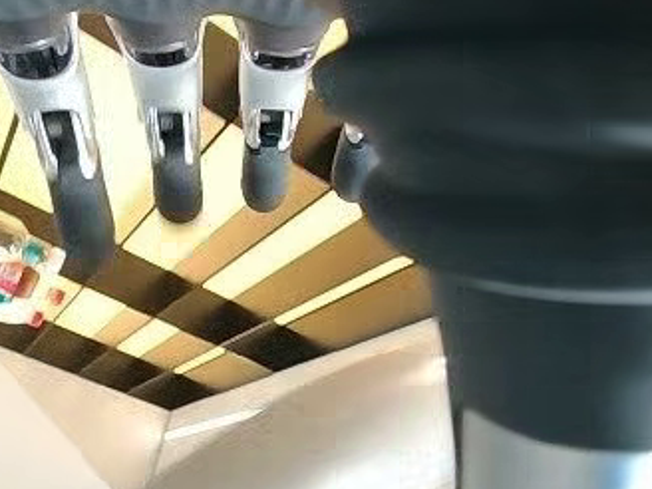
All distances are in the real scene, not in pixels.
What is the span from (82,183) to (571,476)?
119mm

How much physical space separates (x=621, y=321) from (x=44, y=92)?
108mm

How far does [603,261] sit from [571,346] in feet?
0.043

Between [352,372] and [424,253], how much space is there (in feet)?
0.461

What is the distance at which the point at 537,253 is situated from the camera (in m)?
0.066

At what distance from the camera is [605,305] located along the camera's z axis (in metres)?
0.068

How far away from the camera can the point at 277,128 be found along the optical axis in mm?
171

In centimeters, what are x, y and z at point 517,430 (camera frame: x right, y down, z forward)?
(2.5, 2.5, 8.4)

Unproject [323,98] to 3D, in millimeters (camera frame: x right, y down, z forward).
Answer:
(-1, -17, 77)

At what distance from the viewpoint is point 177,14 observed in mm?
101

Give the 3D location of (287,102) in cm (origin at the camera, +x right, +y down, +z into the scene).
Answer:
(-1.0, -3.5, 16.3)

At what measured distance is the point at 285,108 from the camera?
0.539 ft

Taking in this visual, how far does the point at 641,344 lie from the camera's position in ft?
0.231

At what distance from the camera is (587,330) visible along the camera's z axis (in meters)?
0.071

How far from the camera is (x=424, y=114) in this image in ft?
0.219

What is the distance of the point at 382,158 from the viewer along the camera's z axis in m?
0.075
